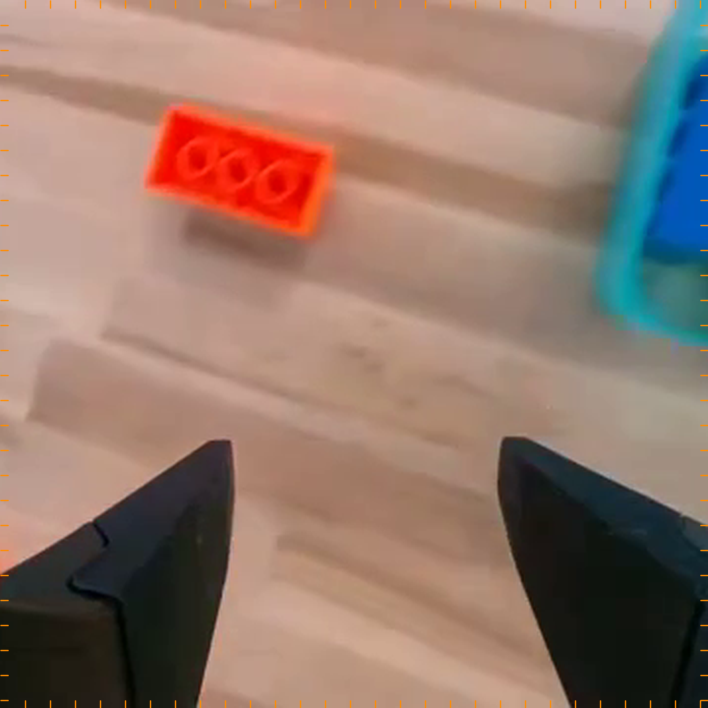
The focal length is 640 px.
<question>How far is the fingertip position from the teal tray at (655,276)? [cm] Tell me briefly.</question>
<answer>Looks like 18.2 cm.</answer>
